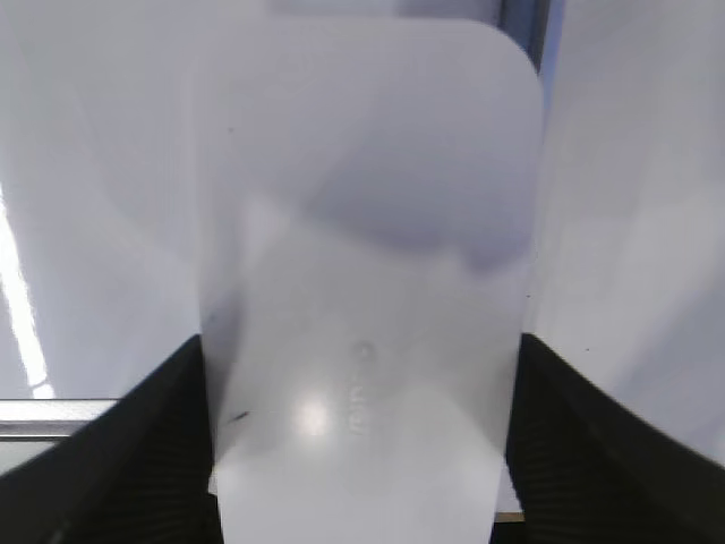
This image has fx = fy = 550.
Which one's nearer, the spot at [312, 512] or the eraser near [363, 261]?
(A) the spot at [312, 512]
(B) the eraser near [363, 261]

B

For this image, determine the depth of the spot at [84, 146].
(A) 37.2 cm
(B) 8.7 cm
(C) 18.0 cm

C

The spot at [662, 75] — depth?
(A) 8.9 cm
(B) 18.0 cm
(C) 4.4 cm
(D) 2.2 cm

B

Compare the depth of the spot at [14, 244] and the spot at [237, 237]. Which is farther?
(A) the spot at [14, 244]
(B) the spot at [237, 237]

A

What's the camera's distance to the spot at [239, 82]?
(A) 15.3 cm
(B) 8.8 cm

B

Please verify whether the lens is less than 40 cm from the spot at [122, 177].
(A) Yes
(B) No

A

